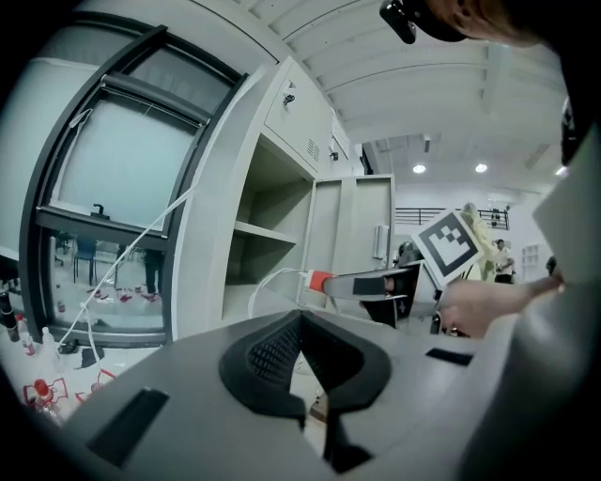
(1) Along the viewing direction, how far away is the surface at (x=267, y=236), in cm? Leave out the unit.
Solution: 39.0
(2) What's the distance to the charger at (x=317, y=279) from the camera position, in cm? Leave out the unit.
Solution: 20.1
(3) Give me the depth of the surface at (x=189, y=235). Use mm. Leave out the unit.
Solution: 404
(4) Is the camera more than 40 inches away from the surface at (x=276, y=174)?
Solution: No
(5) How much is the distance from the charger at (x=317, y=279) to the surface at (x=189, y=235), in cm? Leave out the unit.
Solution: 45.1
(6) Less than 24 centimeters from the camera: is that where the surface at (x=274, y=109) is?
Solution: No
